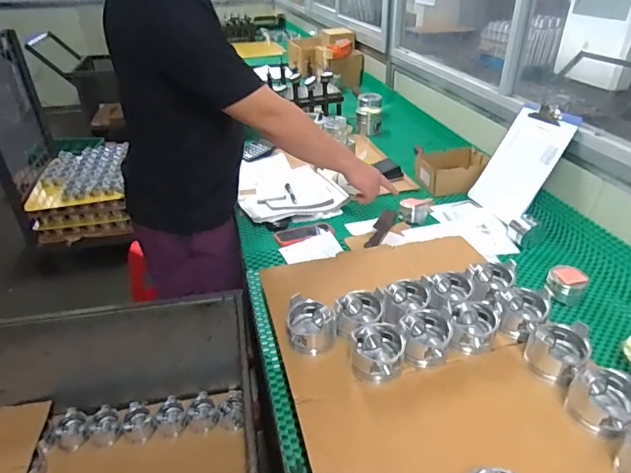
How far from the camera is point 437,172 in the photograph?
1.50 m

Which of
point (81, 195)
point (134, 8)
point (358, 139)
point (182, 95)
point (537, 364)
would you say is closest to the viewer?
point (537, 364)

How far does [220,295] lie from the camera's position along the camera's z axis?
4.343 ft

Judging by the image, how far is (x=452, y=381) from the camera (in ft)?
2.48

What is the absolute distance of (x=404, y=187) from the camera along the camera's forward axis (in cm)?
163.1

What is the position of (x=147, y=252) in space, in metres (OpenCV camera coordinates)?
(-0.501, 0.048, 1.321)

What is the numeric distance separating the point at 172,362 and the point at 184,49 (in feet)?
3.15

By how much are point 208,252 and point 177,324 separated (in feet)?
0.82

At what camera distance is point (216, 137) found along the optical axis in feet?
4.14

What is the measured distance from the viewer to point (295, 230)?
4.428 feet

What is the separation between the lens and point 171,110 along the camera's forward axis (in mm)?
1182

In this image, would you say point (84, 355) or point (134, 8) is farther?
point (84, 355)

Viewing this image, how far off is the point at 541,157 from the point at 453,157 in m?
0.40

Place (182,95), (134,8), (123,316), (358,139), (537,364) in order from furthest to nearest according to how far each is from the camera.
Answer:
(358,139) → (123,316) → (182,95) → (134,8) → (537,364)

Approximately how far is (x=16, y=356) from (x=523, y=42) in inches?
73.59

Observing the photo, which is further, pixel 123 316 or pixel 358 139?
pixel 358 139

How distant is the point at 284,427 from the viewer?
779mm

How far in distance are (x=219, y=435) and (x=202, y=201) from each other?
72.9 centimetres

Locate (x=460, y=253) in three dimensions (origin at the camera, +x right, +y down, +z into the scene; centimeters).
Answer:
(36.0, 4.2, 110.2)

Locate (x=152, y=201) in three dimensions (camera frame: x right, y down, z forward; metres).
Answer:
(-0.473, -0.101, 1.283)

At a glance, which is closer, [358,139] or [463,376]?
[463,376]

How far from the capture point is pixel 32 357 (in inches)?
53.38

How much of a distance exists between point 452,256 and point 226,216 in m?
0.70
